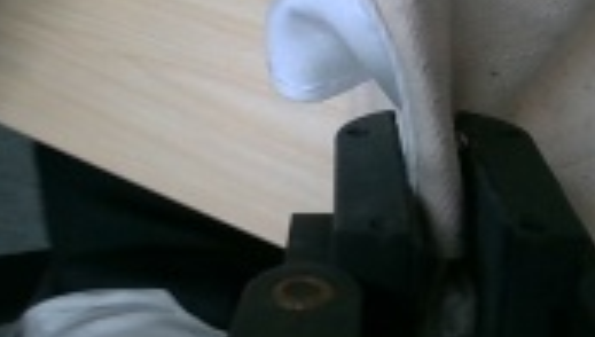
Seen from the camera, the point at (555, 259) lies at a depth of 74 millimeters.
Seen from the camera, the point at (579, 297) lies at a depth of 70 millimeters.
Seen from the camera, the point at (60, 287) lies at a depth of 569 millimeters.
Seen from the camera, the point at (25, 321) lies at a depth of 561 millimeters.
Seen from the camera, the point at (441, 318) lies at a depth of 91 millimeters.
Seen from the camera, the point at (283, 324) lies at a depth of 68 millimeters.
